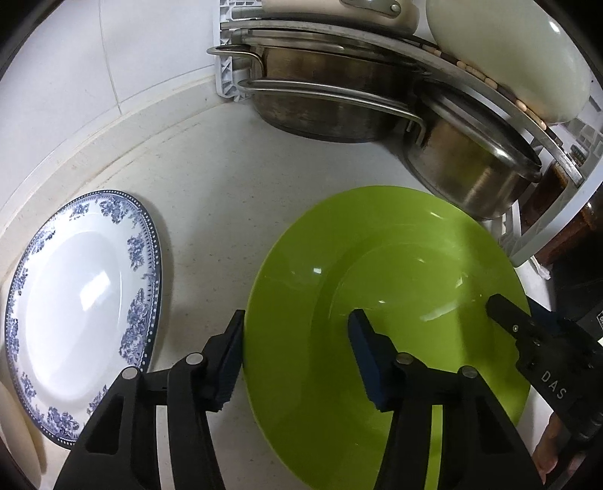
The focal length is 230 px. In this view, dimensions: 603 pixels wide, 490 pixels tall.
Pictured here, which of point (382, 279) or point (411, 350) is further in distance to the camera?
point (382, 279)

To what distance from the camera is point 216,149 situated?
0.204 metres

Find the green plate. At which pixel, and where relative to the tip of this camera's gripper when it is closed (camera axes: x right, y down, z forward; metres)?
[384, 302], offset (0.052, -0.006, 0.000)

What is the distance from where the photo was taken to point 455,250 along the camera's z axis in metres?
0.146

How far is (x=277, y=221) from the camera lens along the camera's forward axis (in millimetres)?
162

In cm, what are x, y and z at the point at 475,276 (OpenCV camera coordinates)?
(13.4, 1.6, 13.8)

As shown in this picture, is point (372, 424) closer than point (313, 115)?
Yes

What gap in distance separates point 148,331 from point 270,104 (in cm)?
22.8

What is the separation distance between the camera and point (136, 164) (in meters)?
0.191

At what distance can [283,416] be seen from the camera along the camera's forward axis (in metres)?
0.082

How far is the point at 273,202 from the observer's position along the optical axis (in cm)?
17.1

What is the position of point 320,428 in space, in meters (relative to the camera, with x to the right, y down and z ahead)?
(0.010, 0.079, 0.085)

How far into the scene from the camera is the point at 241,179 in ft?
0.598

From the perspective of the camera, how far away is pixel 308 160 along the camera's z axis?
20.1 centimetres

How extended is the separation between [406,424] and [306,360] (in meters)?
0.062

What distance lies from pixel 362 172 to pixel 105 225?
23.3cm

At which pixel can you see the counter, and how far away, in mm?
(211, 211), 163 mm

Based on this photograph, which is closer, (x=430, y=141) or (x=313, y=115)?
(x=430, y=141)

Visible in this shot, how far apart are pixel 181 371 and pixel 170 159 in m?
0.208
